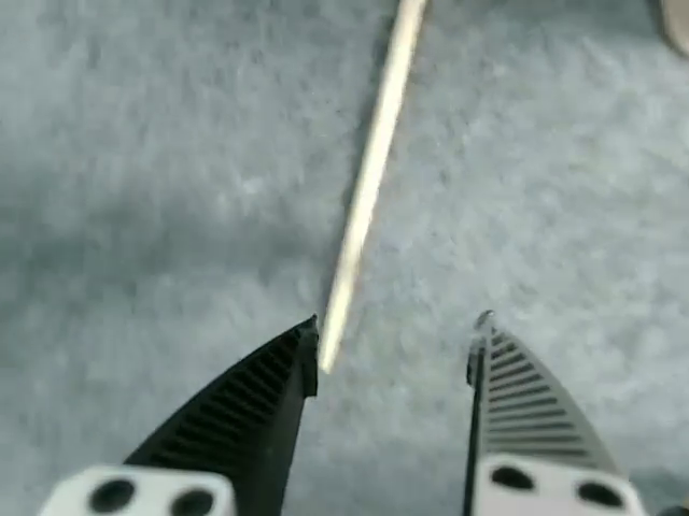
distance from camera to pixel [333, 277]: 16.6 cm
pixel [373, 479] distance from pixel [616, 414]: 9.9 cm
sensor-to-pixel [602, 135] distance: 14.7 cm
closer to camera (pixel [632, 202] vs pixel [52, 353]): pixel [632, 202]
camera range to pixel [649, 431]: 19.2 cm
